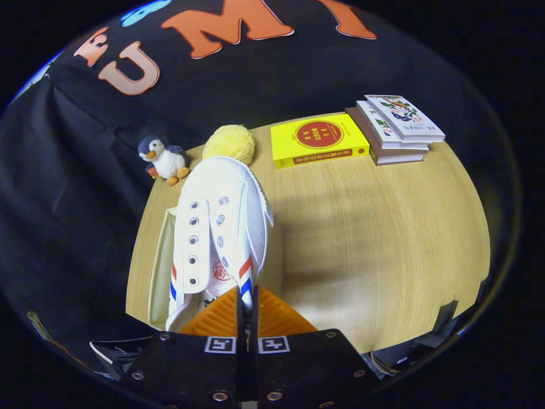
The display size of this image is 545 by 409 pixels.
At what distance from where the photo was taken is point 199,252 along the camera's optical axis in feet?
0.432

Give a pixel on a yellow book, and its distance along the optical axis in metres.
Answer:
[317, 140], 0.491 metres

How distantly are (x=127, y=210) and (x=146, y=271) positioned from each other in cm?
62.1

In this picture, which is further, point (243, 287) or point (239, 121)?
point (239, 121)

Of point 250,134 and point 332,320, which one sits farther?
point 250,134

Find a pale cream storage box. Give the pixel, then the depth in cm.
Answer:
(159, 267), 28.2 cm

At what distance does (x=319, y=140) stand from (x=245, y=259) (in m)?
0.469

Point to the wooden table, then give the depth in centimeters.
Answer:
[376,238], 34.4 centimeters

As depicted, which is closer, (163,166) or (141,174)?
(163,166)

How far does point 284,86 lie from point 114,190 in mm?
1041

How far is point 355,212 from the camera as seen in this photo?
15.45 inches

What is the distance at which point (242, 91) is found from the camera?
58.2cm

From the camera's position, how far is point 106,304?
0.511 m

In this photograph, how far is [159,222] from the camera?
1.840ft

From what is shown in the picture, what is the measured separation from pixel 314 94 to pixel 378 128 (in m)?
0.302

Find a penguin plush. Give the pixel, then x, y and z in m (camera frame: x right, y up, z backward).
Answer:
(164, 158), at (-0.375, 0.193, -0.566)

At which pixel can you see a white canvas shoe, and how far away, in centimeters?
(223, 227), 13.9 centimeters

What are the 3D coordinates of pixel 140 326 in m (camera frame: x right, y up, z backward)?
(-0.714, -0.796, -0.625)

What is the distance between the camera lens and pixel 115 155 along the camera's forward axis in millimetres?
721

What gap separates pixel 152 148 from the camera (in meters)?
0.511

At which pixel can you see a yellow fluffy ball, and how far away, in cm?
(229, 143), 48.0 cm

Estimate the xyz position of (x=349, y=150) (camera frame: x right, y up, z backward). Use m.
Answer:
(0.211, 0.165, -0.456)

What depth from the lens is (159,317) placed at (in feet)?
0.766
